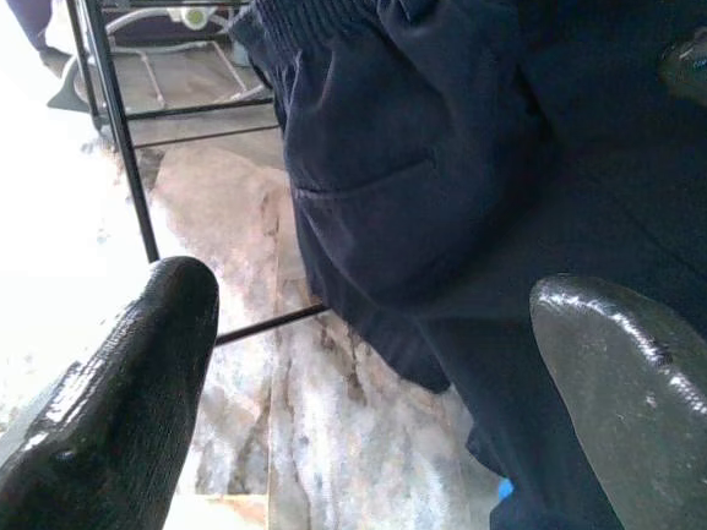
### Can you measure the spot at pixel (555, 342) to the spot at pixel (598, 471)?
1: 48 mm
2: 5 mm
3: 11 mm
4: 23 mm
4

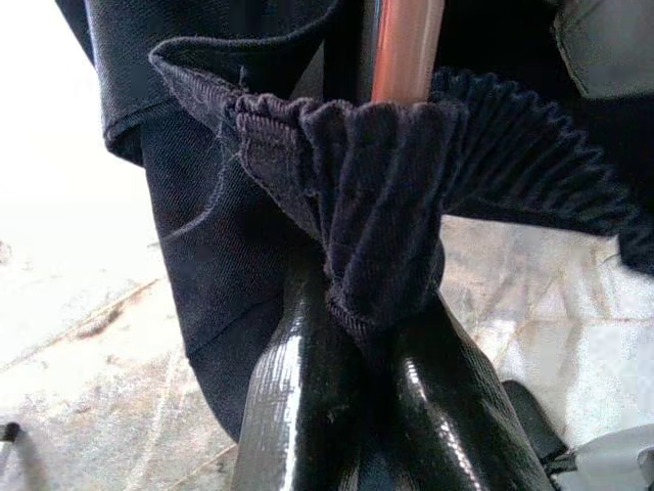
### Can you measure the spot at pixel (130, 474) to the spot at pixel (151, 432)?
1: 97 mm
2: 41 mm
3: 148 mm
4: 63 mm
4

